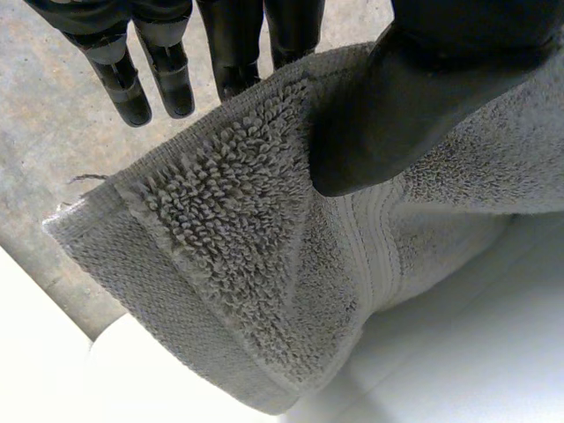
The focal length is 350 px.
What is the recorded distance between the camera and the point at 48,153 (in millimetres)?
630

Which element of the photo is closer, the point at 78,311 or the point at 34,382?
the point at 34,382

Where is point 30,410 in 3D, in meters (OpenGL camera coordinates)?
(-0.323, -0.251, -0.440)

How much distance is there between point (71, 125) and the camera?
0.636 metres

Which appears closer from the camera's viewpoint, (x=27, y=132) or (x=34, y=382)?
(x=34, y=382)

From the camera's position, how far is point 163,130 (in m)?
0.690

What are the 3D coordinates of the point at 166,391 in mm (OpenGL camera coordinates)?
(-137, -209, -405)

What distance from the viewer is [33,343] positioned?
1.729ft

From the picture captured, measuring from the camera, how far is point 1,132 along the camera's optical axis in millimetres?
602

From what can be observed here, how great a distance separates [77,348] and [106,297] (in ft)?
0.358

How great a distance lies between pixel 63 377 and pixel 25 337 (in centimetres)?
8.5

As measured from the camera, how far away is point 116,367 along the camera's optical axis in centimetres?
53.0

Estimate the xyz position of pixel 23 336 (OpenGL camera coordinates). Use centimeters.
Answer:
(-39.1, -18.4, -51.7)

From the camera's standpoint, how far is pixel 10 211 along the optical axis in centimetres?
62.6

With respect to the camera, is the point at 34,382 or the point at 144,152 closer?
the point at 34,382

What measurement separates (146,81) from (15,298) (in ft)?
1.452

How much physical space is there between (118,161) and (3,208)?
0.703 ft

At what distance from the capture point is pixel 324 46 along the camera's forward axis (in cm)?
77.2

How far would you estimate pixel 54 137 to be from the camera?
0.630m

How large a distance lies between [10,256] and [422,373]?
0.720 metres

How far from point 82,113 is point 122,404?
504 mm
